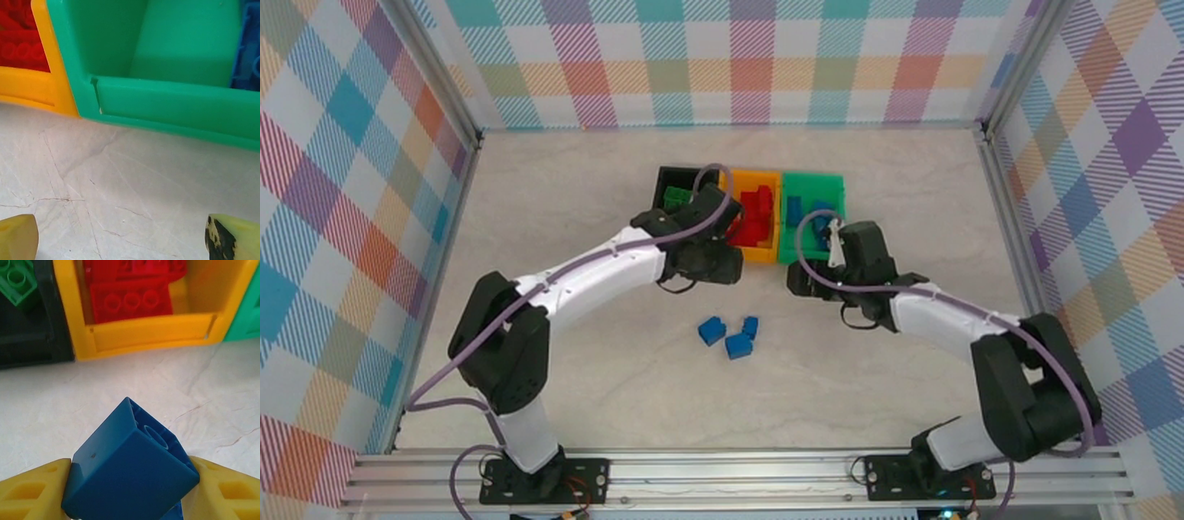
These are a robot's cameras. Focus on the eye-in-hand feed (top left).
Query: Please report the distance between the lens and the point at (139,133).
Result: Close to 16.5 centimeters.
Query: Please report the distance between the lens and the point at (32,55).
Result: Close to 18.1 centimeters.
Query: Please report the distance between the lens and the point at (241,21).
Result: Close to 15.1 centimeters.
Query: Please report the distance between the lens and the green bin located at (196,110).
Result: Close to 11.3 centimeters.
Query: Please report the distance between the lens and the point at (242,133).
Result: Close to 11.0 centimeters.
Query: Please report the distance between the lens and the point at (57,109).
Result: Close to 15.0 centimeters.
Query: Less than 23 centimeters from the camera: is that where the point at (111,44) is? (yes/no)
Result: yes
Query: Calculate the distance from the point at (242,133) to the green bin located at (196,110).
Result: Looks like 2.2 centimeters.
